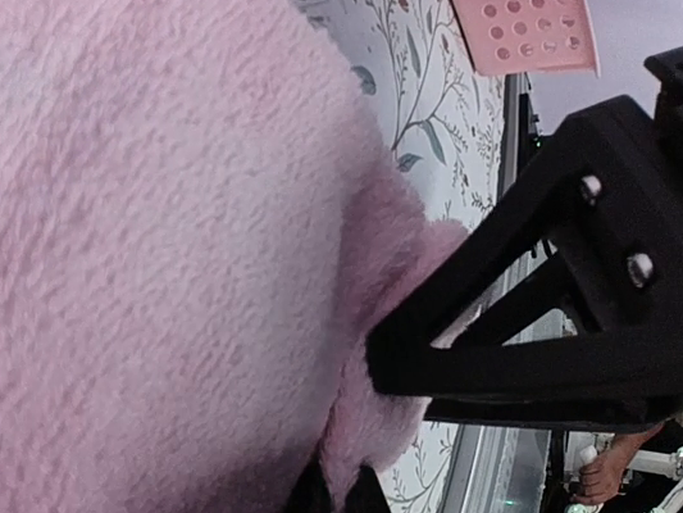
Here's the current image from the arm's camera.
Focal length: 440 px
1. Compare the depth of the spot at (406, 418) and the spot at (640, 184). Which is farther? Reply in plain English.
Of the spot at (406, 418) and the spot at (640, 184), the one sitting further away is the spot at (406, 418).
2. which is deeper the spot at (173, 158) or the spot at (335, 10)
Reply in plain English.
Between the spot at (173, 158) and the spot at (335, 10), the more distant from the lens is the spot at (335, 10).
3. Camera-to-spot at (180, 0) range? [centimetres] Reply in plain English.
The depth at the spot at (180, 0) is 6.4 centimeters.
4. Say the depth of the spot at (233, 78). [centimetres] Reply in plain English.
From the lens, the spot at (233, 78) is about 7.4 centimeters away.
